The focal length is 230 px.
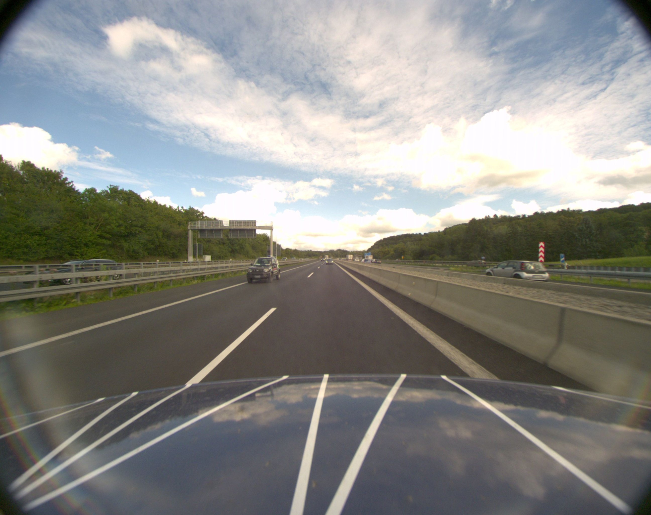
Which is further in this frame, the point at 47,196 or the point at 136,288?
the point at 47,196

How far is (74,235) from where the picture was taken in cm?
2654

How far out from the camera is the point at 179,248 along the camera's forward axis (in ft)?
152

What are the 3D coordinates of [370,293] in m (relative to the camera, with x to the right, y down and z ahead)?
(1.98, 1.51, 10.38)

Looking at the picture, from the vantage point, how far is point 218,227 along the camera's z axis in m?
44.7

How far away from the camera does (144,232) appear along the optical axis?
120 ft

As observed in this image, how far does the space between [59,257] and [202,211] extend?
38.8 meters

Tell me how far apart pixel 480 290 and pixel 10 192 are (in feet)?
155

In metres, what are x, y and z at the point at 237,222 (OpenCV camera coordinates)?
(-17.91, -7.55, 45.81)

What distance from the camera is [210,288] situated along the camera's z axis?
1383cm

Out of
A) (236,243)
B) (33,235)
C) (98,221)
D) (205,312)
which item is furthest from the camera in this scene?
(236,243)

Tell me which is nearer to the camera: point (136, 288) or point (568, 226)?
point (136, 288)

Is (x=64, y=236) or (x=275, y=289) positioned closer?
(x=275, y=289)

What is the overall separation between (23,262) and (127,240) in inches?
522

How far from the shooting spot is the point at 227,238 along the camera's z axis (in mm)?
68907

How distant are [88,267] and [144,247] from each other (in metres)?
31.0

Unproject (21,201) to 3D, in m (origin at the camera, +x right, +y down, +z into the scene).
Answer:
(-30.94, -5.92, 23.17)

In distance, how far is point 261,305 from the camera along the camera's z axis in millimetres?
8308

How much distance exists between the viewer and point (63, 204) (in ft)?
85.5

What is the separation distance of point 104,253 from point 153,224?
8.58 metres

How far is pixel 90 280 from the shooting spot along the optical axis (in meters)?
11.3

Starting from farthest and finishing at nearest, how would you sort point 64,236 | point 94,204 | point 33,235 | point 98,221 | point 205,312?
point 98,221
point 94,204
point 64,236
point 33,235
point 205,312

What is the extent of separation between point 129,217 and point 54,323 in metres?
37.1
